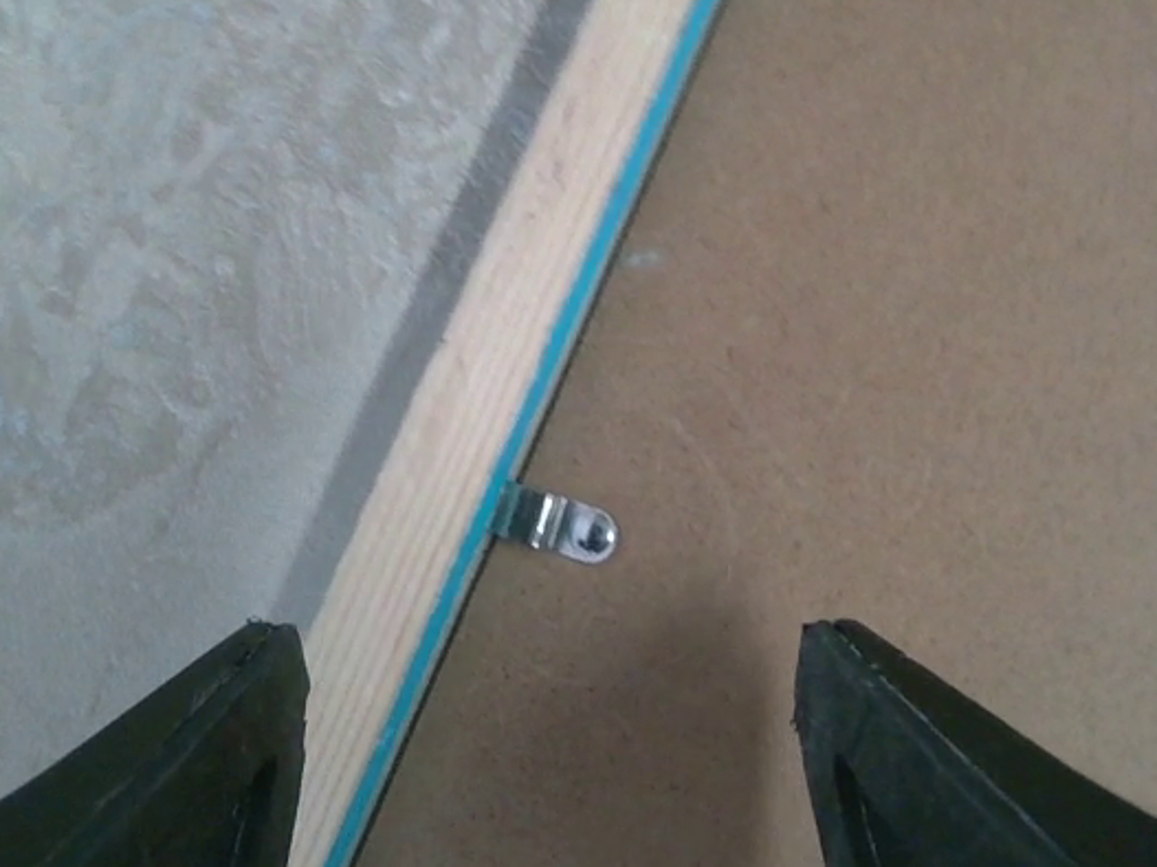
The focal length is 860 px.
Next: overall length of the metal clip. Roughly 2 cm.
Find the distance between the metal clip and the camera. Roughly 12 cm.
